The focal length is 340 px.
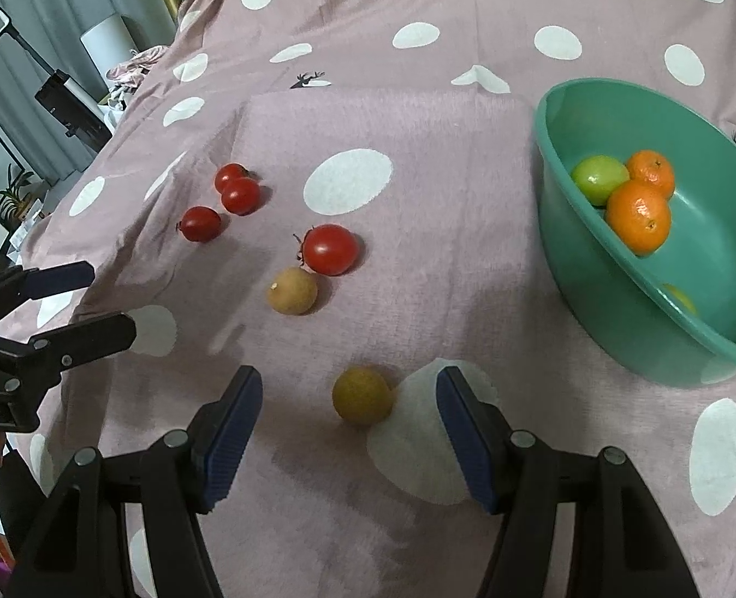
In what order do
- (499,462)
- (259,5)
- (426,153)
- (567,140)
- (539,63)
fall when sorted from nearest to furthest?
(499,462), (567,140), (426,153), (539,63), (259,5)

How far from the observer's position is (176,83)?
17.03 inches

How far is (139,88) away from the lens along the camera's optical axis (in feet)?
1.419

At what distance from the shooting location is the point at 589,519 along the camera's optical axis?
0.052 m

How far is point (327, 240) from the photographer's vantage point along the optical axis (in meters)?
0.181

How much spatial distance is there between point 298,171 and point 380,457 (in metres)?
0.219

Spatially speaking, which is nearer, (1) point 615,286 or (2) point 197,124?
(1) point 615,286

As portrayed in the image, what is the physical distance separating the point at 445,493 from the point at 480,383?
0.044 metres

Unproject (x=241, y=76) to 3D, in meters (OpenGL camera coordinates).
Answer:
(-0.187, 0.334, -0.396)

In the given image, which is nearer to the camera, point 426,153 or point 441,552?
point 441,552

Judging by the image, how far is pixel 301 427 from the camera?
145 mm

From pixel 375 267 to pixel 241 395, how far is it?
0.114 m

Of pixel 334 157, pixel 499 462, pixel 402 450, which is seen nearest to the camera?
pixel 499 462

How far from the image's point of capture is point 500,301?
0.458ft

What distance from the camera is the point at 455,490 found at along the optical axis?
0.102 meters

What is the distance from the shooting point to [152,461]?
61 millimetres

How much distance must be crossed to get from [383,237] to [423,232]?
0.081 feet

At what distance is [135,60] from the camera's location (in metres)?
0.468

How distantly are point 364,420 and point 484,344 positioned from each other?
59 millimetres

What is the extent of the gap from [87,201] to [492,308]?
47.8 centimetres

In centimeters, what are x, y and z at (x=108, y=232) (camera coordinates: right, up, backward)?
(-26.9, 6.7, -26.6)

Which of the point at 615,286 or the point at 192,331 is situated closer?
the point at 615,286

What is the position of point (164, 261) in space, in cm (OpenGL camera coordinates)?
(-16.1, 2.8, -23.0)
